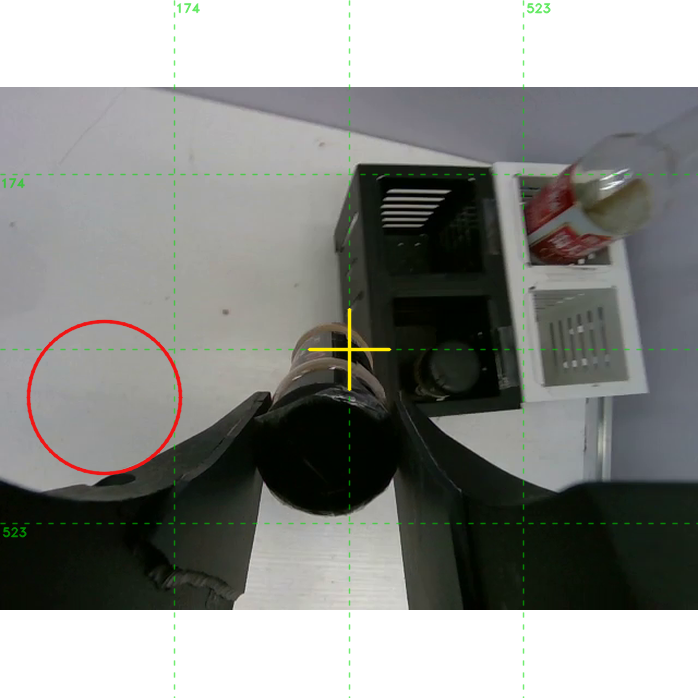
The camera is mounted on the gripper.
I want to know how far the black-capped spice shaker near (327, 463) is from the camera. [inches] I'd estimate 4.8 in.
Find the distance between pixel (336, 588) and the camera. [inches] That's 15.4 in.
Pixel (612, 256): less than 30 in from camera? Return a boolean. true
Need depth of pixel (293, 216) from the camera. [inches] The depth is 17.0 in.
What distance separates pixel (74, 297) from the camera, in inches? Roughly 15.3 in from the viewpoint.
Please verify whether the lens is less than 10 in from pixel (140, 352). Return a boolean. false
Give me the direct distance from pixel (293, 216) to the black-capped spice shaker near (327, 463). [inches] I get 14.1 in.
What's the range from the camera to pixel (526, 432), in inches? About 17.4 in from the camera.
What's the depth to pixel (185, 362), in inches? Looks like 15.6 in.
